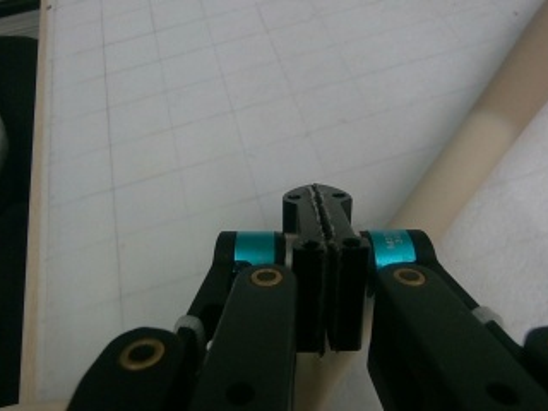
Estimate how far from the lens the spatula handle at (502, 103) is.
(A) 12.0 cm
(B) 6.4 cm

A

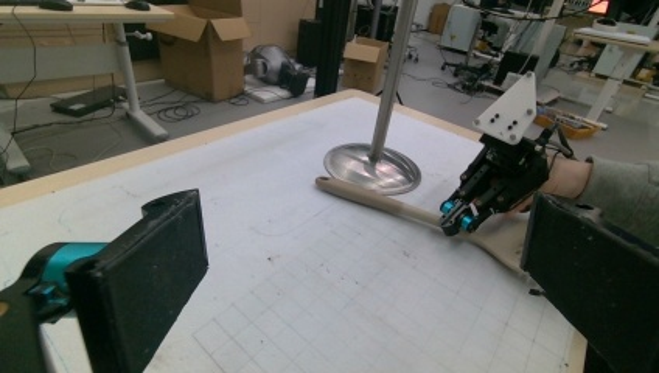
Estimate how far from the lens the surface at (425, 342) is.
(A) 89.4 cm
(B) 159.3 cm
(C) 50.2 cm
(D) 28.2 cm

D

